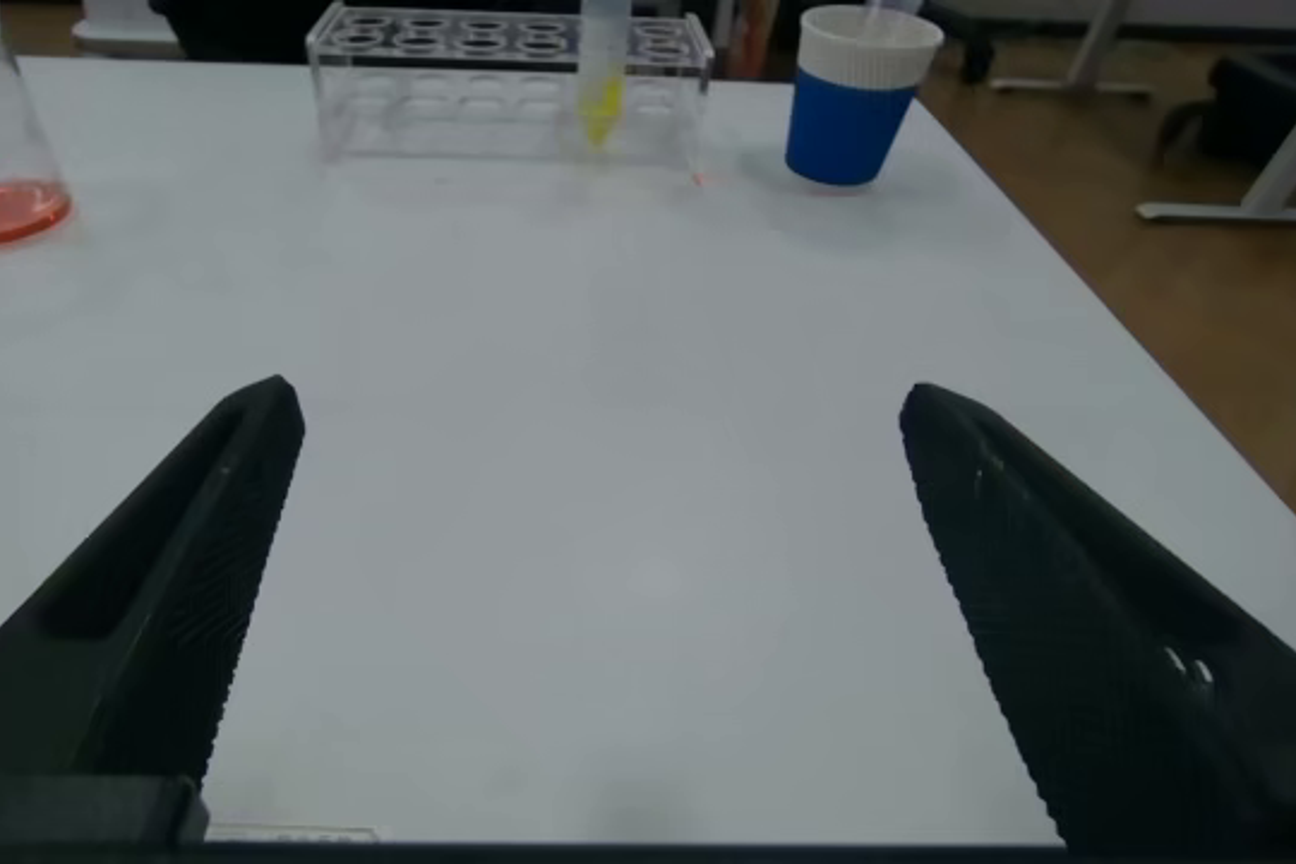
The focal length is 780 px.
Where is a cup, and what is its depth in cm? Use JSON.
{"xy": [867, 46], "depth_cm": 41.8}
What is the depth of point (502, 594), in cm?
26.6
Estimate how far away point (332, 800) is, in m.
0.215
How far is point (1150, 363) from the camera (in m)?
0.367
